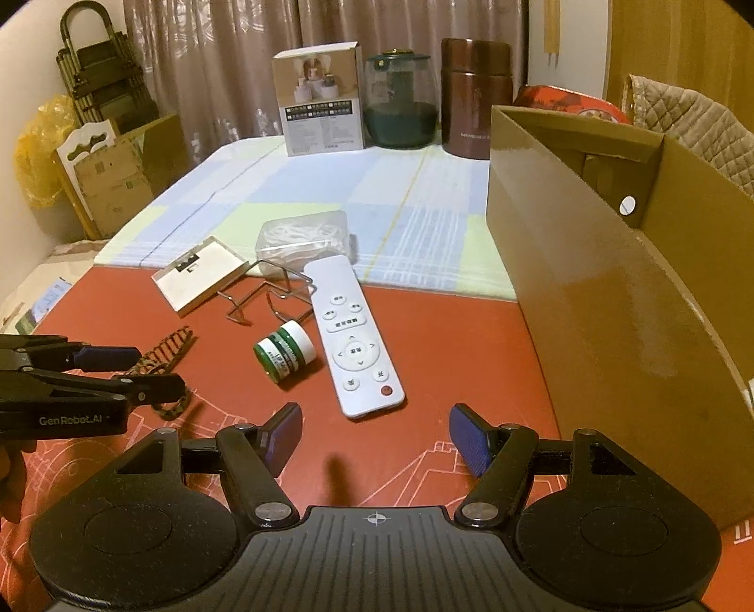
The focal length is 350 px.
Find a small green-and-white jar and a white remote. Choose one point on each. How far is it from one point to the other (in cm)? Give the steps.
Small green-and-white jar: at (286, 353), depth ≈ 21.8 cm
White remote: at (355, 343), depth ≈ 23.5 cm
Difference across the image ≈ 4.3 cm
Depth difference = 23.5 - 21.8 = 1.7 cm
Straight-line distance = √(difference across the image² + depth difference²) = √(4.3² + 1.7²) = 4.6 cm
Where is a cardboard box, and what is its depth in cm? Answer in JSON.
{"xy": [613, 282], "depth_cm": 12.2}
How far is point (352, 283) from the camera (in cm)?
27.3
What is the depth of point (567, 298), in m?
0.171
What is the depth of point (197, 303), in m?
0.296
